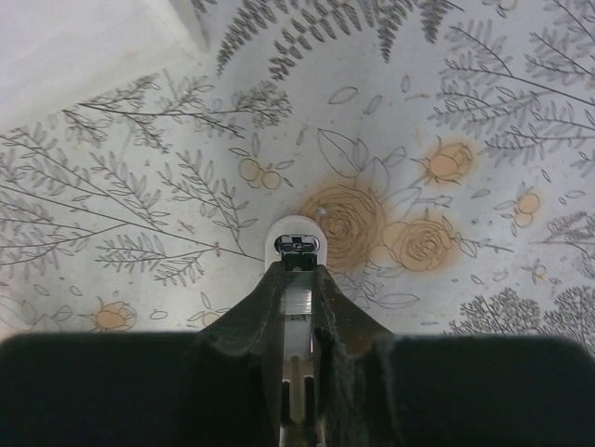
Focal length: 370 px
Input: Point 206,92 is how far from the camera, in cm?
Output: 14.6 cm or so.
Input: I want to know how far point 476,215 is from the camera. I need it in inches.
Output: 6.6 in, roughly.
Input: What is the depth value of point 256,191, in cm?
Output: It's roughly 15.9 cm from the lens.
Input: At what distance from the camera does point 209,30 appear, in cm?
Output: 13.9 cm from the camera.
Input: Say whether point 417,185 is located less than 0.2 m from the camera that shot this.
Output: yes
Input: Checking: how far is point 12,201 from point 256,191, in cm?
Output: The distance is about 10.5 cm.
